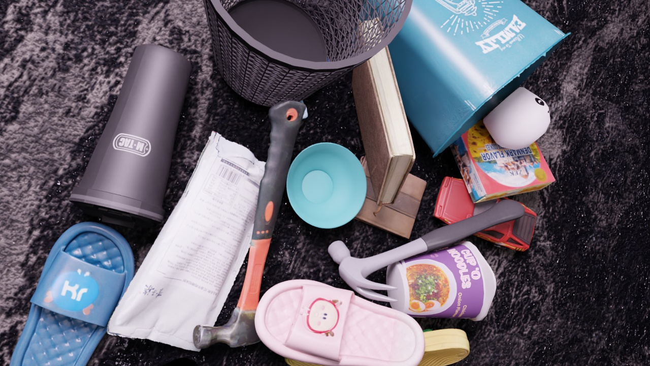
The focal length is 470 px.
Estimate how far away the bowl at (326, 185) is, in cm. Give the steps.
Opposite edges: (326, 142), (326, 228)
Real size parallel to the image plane: about 12.5 cm
Size in the image = 228 - 142 = 86 px
Depth = focal length * real size / size in the image = 470 * 12.5 / 86 = 68.3 cm
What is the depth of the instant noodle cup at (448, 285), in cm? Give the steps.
Opposite edges: (386, 280), (495, 280)
Real size parallel to the image plane: about 16.5 cm
Size in the image = 495 - 386 = 109 px
Depth = focal length * real size / size in the image = 470 * 16.5 / 109 = 71.1 cm
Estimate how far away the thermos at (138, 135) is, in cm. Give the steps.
Opposite edges: (183, 56), (109, 223)
Real size parallel to the image plane: about 22.6 cm
Size in the image = sqrt((183 - 109)^2 + (223 - 56)^2) = 183 px
Depth = focal length * real size / size in the image = 470 * 22.6 / 183 = 58.0 cm
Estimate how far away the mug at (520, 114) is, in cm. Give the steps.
Opposite edges: (495, 142), (543, 100)
Real size parallel to the image plane: about 10.1 cm
Size in the image = sqrt((543 - 495)^2 + (142 - 100)^2) = 64 px
Depth = focal length * real size / size in the image = 470 * 10.1 / 64 = 74.2 cm
